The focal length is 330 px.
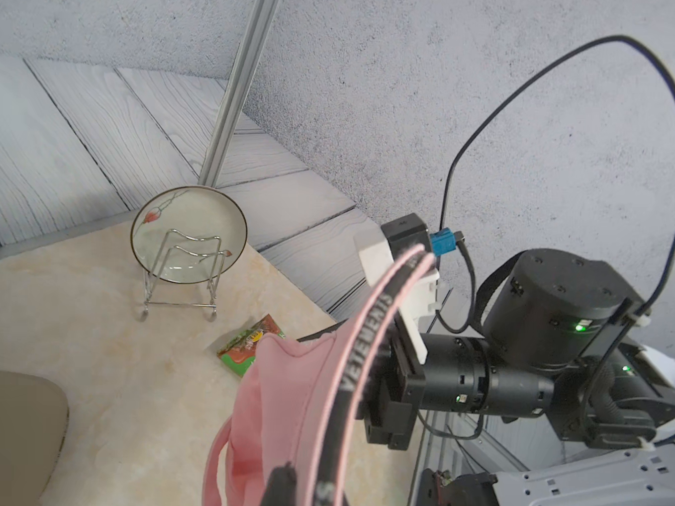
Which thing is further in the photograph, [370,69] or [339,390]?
[370,69]

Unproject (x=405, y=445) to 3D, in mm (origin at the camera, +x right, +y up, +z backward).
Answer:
(46, -125, -227)

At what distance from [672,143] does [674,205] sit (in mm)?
83

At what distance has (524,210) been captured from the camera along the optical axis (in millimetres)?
629

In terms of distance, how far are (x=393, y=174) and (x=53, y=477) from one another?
0.663 metres

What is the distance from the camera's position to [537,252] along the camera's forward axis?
0.755ft

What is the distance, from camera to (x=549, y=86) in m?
0.572

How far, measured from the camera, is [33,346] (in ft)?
1.207

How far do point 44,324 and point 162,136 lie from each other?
0.365 m

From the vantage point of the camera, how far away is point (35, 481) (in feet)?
0.895

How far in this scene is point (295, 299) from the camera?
0.726 meters

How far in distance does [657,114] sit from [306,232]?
21.97 inches

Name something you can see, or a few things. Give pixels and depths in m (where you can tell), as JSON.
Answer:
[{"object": "taped sweatband", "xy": [360, 364], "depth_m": 0.077}, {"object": "green snack packet", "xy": [248, 346]}]

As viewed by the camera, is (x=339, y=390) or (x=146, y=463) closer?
(x=339, y=390)

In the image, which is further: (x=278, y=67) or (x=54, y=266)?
(x=278, y=67)

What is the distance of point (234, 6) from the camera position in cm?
60.8

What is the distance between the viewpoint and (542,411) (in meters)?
0.256

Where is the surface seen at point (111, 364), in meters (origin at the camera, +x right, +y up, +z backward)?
(-0.309, -0.142, -0.408)
